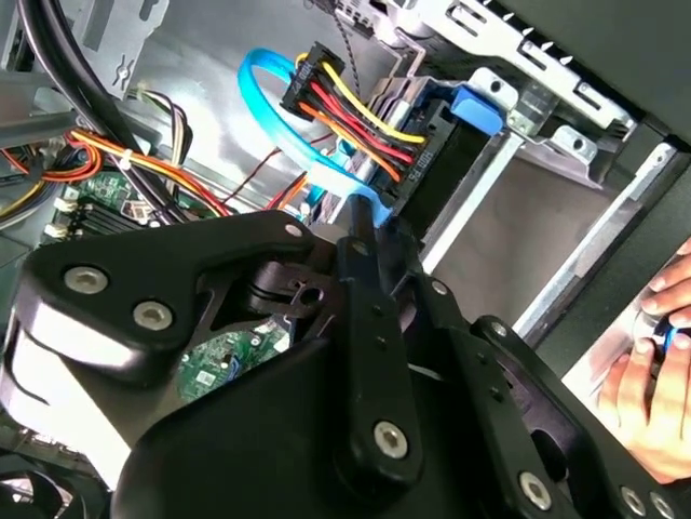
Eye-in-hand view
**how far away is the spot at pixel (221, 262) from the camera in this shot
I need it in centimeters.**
8.9

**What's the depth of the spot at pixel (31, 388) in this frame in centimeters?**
7.3

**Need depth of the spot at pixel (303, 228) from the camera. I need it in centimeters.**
11.5

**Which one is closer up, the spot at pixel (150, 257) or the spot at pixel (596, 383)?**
spot at pixel (150, 257)

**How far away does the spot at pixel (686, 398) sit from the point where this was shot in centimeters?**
32.8

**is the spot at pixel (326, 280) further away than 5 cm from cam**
yes

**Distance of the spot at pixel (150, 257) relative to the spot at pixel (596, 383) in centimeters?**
43.2

